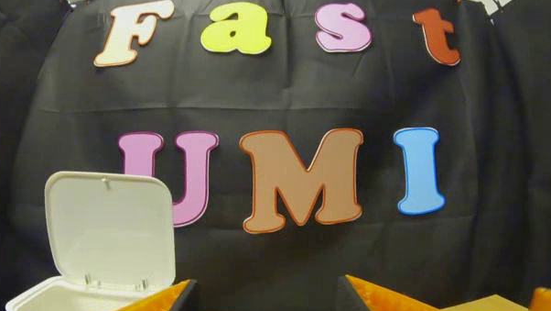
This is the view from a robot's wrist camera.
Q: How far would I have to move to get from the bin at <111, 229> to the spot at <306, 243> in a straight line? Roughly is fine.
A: 52 centimeters
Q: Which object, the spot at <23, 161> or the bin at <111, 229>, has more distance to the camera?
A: the spot at <23, 161>
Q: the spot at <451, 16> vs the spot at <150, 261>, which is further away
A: the spot at <451, 16>
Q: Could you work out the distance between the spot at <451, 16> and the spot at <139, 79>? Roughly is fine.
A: 112 centimeters
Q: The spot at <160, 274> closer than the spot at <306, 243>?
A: yes
